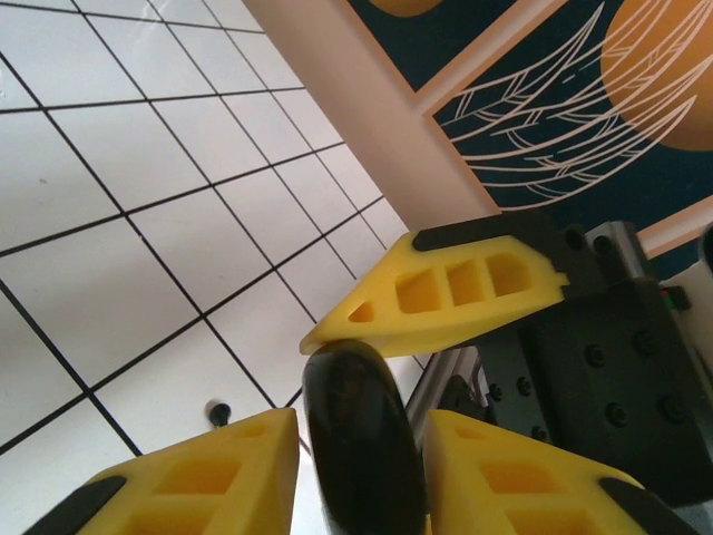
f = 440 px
1. Depth of point (318, 87) from the viewer? No need to be exact.
711 millimeters
2. Say how much deeper point (342, 314) sits than point (169, 456). No need to be exact.
37 millimeters
3. i need the depth for point (123, 382)
No need to be exact.
282 millimeters
4. Is point (343, 240) nearer than 300 millimeters to the camera or not?
no
